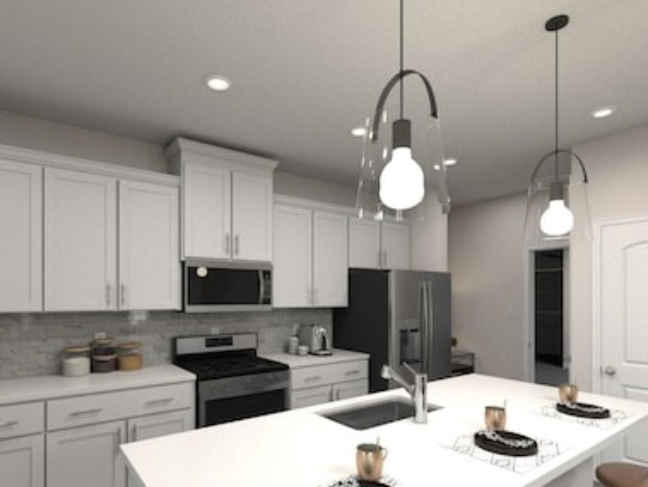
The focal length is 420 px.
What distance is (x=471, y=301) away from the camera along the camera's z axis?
18.6 feet

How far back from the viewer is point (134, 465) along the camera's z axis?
122 centimetres

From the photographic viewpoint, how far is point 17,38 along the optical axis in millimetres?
2122

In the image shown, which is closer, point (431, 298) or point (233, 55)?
point (233, 55)

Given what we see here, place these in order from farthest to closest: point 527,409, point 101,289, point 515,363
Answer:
point 515,363, point 101,289, point 527,409

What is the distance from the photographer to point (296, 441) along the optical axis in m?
1.47

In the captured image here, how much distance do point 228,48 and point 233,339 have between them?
2328mm

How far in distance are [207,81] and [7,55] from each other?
3.28 ft

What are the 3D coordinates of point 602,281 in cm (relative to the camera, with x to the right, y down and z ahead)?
(219, 33, 332)

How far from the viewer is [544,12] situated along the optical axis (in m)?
1.99

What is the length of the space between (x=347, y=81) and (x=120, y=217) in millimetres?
1790

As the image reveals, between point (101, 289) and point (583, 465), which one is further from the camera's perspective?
point (101, 289)

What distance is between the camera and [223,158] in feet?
11.3

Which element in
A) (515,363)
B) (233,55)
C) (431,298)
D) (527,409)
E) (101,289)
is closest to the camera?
(527,409)

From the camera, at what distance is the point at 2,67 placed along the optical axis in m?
2.37

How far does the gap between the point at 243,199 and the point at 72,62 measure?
1500 mm

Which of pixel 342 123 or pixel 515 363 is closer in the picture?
pixel 342 123

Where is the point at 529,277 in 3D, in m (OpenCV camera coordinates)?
(2.46, 0.46, 5.05)

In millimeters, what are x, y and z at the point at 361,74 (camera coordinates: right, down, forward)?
(205, -923, 2502)

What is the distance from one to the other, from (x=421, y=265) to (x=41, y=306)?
3486 mm

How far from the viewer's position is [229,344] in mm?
3599

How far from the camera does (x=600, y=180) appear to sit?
3444 millimetres

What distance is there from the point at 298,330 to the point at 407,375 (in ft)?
7.67
